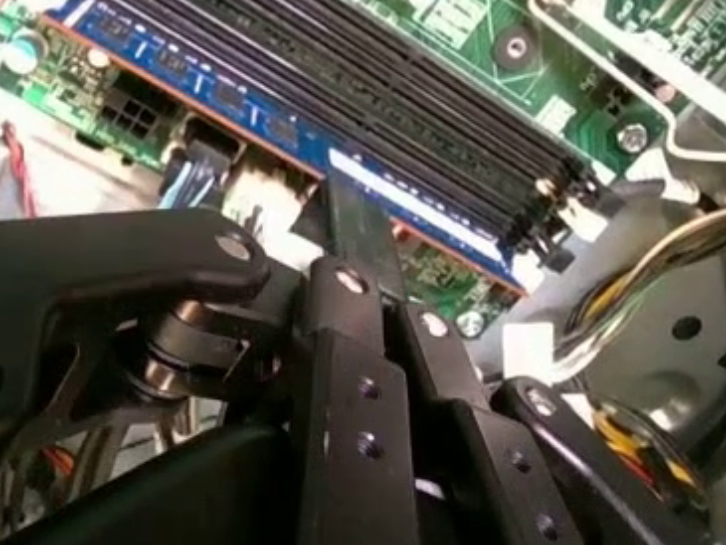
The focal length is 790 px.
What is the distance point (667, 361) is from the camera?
0.28 metres

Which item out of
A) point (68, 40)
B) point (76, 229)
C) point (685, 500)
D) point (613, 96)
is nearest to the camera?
point (76, 229)

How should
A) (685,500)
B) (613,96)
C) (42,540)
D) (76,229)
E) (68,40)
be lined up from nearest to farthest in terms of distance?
(42,540) → (76,229) → (68,40) → (613,96) → (685,500)

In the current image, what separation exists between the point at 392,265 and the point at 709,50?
0.402ft

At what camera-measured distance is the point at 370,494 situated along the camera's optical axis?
78 millimetres

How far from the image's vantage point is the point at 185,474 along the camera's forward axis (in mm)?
77

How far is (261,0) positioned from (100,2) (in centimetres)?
3.8

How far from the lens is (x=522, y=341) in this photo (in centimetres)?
21.9

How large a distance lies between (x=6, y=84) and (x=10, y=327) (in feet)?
0.48

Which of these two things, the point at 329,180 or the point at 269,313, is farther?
the point at 329,180

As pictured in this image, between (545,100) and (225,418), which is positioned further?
(545,100)

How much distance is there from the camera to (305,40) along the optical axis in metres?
0.19

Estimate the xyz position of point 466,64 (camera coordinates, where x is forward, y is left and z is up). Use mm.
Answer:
(206, -27, 54)

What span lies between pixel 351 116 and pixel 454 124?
0.03 m

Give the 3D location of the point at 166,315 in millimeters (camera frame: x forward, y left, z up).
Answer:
(102, 26, -6)

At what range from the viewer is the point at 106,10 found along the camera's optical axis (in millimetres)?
177

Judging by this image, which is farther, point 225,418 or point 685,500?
point 685,500

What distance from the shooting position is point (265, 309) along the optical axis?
4.42 inches

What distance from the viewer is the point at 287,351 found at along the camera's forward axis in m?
0.11

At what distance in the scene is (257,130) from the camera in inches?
7.06

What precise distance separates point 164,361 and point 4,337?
0.03 metres

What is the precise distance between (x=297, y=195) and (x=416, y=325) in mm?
85

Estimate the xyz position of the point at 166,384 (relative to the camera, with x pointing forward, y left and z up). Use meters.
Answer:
(0.103, 0.026, -0.015)
